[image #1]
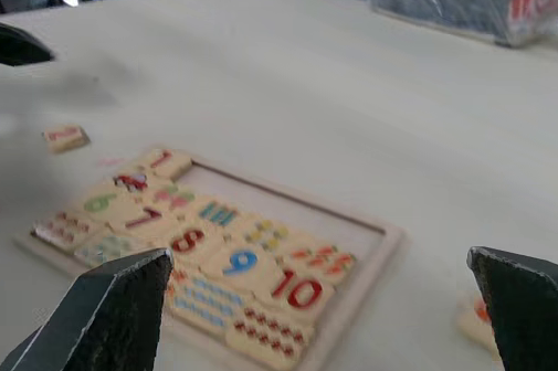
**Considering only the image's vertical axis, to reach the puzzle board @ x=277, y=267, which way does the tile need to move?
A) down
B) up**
B

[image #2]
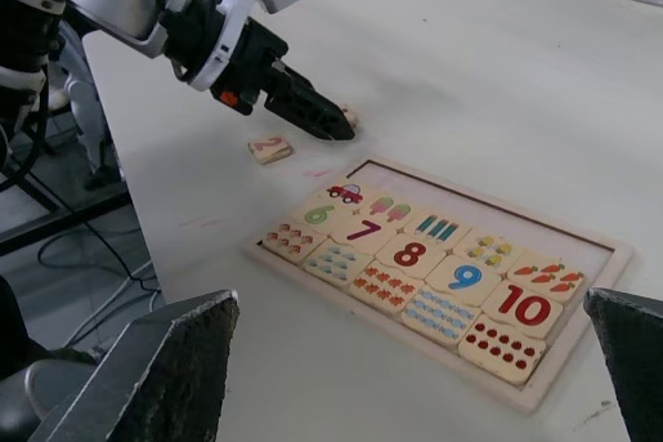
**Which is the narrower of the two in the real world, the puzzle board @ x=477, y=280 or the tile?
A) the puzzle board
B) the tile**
B

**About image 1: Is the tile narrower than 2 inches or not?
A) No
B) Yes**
B

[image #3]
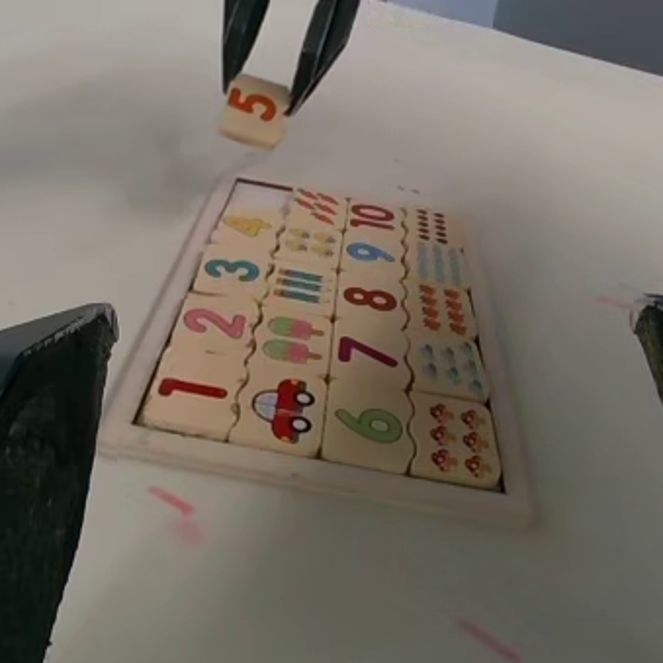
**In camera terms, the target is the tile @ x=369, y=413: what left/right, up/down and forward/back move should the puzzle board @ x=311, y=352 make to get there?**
Right: 0.7 inches, down: 0.6 inches, back: 0.9 inches.

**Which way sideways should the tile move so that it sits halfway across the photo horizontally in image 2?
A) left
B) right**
A

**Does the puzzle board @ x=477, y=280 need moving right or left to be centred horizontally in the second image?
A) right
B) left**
B

